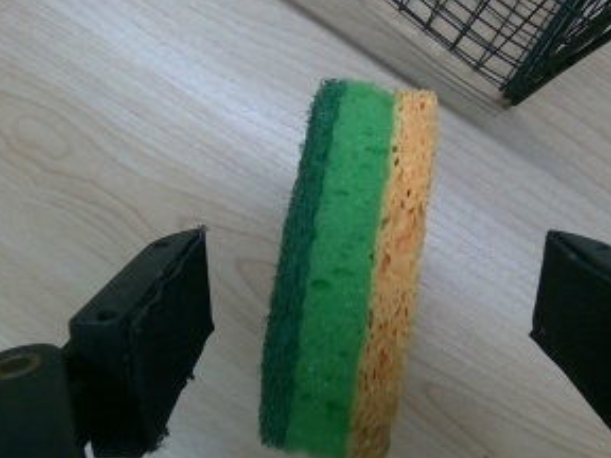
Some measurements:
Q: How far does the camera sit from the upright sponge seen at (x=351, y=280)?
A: Estimated at 8.1 centimetres.
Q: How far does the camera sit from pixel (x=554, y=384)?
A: Estimated at 18.1 centimetres.
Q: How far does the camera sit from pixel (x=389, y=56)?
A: Estimated at 18.9 centimetres.
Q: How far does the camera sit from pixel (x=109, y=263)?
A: Estimated at 19.1 centimetres.
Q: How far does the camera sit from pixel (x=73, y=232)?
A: Estimated at 19.2 centimetres.
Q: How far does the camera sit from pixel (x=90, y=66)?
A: Estimated at 19.4 centimetres.
